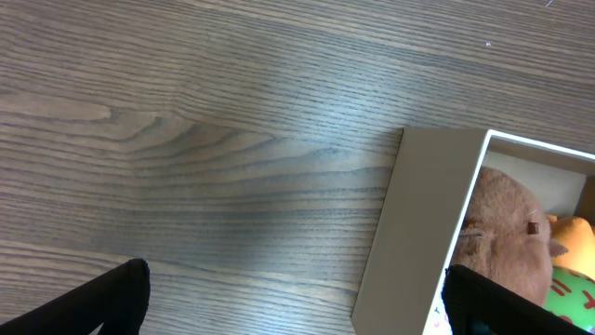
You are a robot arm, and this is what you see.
Relative to the jaws, the side-to-side position of the brown plush at x=507, y=247 is 11.8 centimetres right.
Along the tool axis, the brown plush at x=507, y=247 sits beyond the tool tip by 6.1 centimetres.
